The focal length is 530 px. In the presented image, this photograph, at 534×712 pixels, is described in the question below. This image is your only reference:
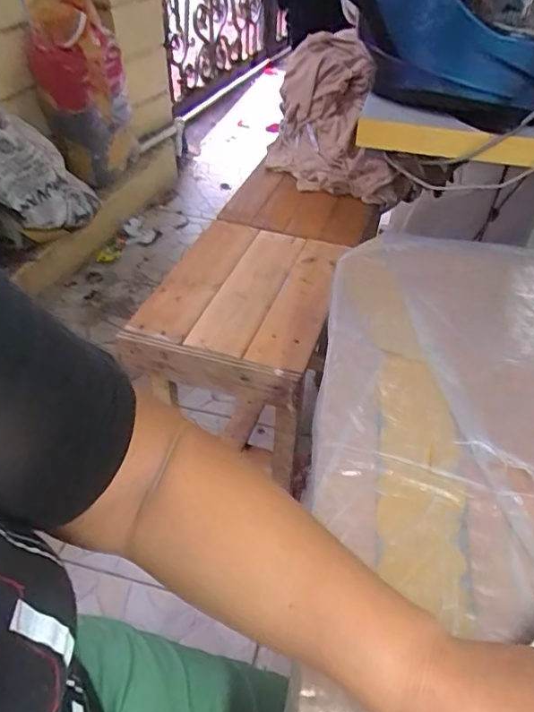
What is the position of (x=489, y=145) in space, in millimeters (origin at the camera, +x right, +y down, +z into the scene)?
(281, -264, 674)

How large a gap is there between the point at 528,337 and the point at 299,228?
628 mm

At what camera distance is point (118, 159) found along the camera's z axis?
5.917 feet

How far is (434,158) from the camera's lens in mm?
724

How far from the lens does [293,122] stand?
4.028 ft

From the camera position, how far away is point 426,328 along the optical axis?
1.838 ft

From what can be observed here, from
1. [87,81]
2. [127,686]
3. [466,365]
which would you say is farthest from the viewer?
[87,81]

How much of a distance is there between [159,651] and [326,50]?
1221 millimetres

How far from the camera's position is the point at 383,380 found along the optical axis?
1.635ft

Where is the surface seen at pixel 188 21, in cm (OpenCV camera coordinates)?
(-32.9, -141.6, 234.5)

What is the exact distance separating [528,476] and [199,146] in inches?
89.18

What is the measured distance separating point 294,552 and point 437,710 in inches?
3.66

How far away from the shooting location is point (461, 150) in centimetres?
70.6

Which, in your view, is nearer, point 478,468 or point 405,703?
point 405,703

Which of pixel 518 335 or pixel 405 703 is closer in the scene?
pixel 405 703

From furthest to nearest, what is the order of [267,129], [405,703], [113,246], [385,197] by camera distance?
[267,129], [113,246], [385,197], [405,703]

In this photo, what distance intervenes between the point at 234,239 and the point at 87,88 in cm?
88.0

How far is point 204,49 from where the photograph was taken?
2504 mm

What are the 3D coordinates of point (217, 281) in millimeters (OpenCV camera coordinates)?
(-87, -130, 953)

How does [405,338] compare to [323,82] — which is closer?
[405,338]

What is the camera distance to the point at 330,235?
106.0 cm

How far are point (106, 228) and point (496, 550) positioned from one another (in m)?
1.708

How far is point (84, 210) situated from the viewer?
5.190 feet
